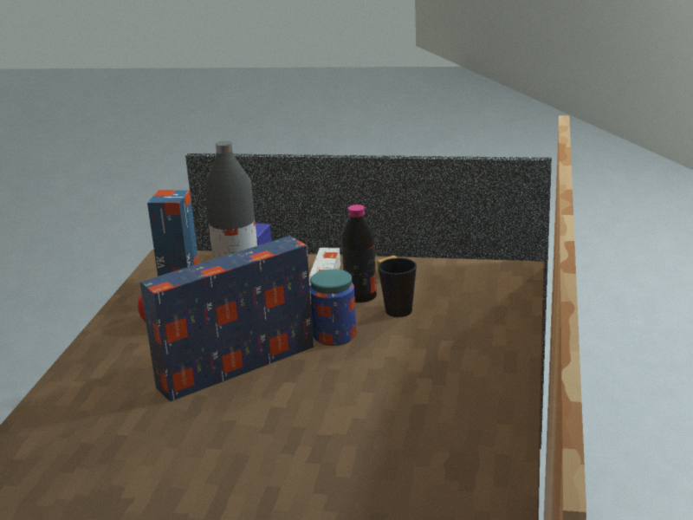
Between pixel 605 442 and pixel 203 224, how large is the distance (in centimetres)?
117.6

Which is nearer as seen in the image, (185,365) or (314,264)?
(185,365)

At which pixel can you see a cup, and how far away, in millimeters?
(398, 285), 1834 millimeters

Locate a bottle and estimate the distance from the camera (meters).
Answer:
(229,204), 1.873 meters

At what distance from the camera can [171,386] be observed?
1636 millimetres

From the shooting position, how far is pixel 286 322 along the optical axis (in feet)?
5.677

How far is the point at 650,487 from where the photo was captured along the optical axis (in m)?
2.438

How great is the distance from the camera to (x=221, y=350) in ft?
5.481

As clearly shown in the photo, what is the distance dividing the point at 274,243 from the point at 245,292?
105mm

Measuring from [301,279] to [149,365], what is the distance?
308mm

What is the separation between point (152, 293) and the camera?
5.149 feet

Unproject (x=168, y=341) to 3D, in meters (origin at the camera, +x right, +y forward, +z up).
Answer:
(-0.284, 1.606, -0.131)

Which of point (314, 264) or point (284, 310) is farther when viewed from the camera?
point (314, 264)

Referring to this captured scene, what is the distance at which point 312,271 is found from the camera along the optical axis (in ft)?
6.498

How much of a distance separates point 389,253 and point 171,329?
938 millimetres

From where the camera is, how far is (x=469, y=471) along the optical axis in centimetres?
143.6

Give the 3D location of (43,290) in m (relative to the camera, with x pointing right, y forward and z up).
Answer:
(-1.089, 3.621, -0.111)

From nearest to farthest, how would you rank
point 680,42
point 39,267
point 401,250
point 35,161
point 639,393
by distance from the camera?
point 401,250 → point 639,393 → point 39,267 → point 680,42 → point 35,161

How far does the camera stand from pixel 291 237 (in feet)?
5.685
